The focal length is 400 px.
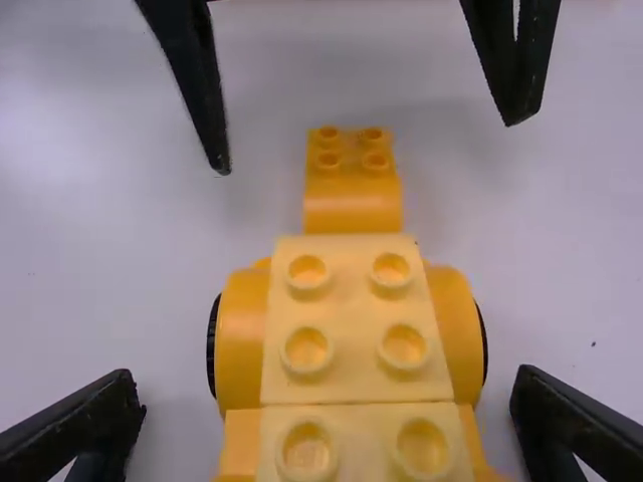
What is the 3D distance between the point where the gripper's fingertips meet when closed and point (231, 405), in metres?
0.027

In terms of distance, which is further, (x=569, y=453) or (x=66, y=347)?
(x=66, y=347)

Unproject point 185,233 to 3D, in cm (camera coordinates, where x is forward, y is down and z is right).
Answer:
(14.2, -0.4, -5.0)

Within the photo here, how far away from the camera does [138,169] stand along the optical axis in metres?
0.168

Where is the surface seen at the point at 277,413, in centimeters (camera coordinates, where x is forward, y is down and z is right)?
(6.1, 2.6, -0.7)

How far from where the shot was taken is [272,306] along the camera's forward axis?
0.241 ft

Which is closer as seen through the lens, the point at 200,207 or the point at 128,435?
the point at 128,435

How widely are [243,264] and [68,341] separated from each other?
55 mm

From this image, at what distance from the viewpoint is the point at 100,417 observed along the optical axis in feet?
0.261

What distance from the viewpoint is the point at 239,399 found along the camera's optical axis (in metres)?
0.075

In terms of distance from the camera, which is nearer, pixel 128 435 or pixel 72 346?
pixel 128 435

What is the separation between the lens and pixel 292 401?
0.202 ft

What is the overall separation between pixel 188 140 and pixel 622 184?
0.615 feet

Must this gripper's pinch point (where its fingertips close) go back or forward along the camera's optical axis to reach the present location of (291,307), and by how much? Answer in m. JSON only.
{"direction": "back", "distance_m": 0.022}

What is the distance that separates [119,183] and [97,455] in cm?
11.2

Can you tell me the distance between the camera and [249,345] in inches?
2.96

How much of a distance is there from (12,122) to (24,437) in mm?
193

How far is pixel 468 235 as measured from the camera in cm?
14.0

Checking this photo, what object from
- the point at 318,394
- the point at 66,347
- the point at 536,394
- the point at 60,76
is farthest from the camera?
the point at 60,76

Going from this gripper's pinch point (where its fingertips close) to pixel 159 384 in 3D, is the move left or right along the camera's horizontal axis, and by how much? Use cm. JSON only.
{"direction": "left", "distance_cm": 4.4}

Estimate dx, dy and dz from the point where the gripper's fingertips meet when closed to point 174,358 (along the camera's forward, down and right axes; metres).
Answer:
(0.015, -0.003, -0.042)

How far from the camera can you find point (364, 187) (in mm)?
128

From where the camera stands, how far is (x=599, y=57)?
239 mm

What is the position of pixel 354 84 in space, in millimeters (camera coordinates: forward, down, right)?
(217, -89, 17)

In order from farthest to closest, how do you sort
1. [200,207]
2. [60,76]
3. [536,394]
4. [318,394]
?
[60,76]
[200,207]
[536,394]
[318,394]

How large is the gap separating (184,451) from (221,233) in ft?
0.238

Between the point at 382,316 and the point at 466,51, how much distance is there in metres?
0.235
